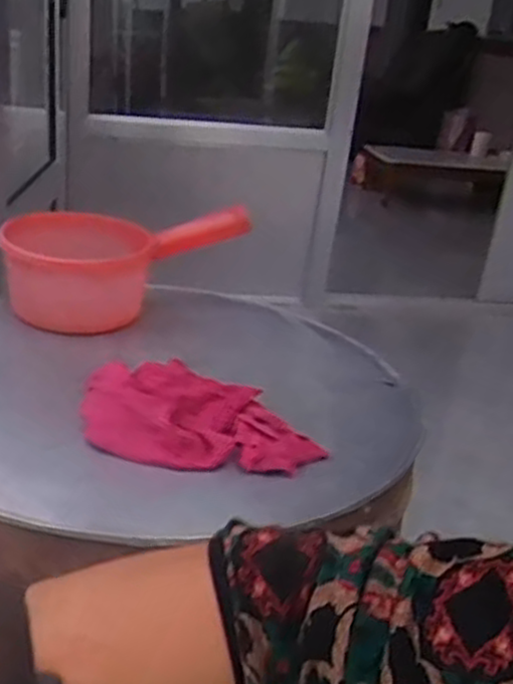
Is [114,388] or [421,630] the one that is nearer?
[421,630]

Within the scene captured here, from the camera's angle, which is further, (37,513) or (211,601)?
(37,513)

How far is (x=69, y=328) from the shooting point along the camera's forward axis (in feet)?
2.807

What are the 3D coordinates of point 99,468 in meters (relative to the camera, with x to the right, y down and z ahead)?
(-0.124, 0.100, 0.604)

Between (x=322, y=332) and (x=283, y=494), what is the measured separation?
38.9 cm

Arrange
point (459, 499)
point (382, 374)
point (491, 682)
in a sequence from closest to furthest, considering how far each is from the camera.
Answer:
point (491, 682)
point (382, 374)
point (459, 499)

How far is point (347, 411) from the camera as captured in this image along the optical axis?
764 millimetres

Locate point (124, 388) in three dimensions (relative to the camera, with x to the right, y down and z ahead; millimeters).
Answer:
(-110, 39, 642)

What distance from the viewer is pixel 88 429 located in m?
0.635

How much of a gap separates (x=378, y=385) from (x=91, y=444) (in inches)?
13.21

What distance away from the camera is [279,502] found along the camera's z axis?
1.933 feet

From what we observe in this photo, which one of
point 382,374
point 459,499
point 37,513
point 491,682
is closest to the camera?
point 491,682

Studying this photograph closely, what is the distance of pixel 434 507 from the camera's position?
1.799 metres

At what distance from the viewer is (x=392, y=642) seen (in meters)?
0.281

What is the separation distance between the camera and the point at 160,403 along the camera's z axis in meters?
0.646

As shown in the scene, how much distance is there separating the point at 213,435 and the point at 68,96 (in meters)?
2.141

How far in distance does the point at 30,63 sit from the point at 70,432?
1.661 meters

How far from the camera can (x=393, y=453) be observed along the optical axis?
680mm

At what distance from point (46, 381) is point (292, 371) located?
25.6 cm

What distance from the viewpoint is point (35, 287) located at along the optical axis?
0.823m

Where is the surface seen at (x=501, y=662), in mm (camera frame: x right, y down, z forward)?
(83, 108, 260)

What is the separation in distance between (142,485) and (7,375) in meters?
0.271

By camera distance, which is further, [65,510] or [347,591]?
[65,510]
